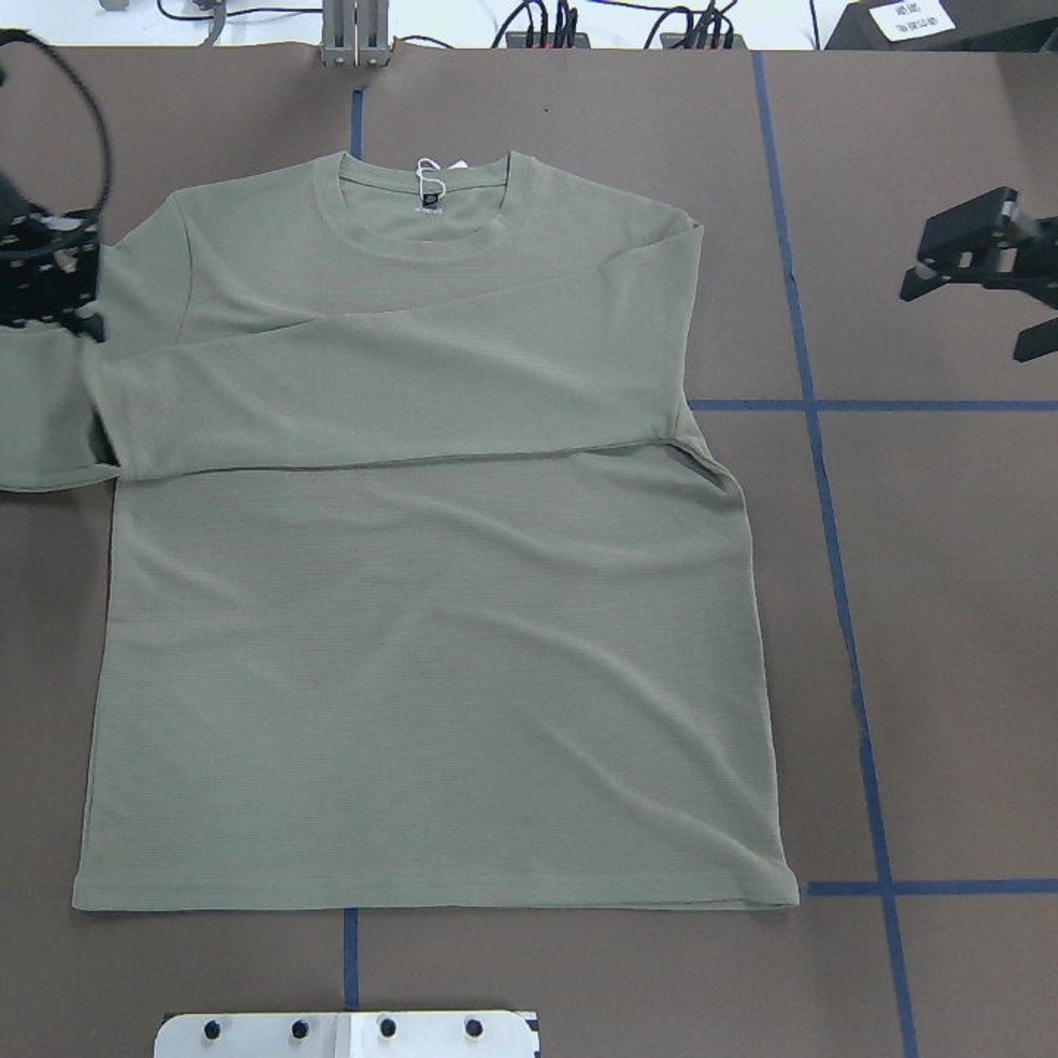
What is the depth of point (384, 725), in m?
0.797
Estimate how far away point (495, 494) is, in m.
0.867
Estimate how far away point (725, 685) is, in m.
0.811
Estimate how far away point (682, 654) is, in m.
0.819
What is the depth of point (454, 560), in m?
0.848
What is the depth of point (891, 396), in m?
0.904
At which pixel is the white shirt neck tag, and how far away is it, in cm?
(429, 188), 97.5 cm
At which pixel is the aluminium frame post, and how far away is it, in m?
(356, 33), 0.992 m
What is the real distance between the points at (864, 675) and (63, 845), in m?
0.635
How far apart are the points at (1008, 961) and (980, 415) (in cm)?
44.7
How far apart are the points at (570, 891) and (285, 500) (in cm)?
37.9
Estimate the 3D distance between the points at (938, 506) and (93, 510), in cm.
71.1
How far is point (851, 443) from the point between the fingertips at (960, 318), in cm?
22.7
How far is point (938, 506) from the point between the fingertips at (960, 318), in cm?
24.1
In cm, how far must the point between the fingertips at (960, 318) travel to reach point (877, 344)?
26.1
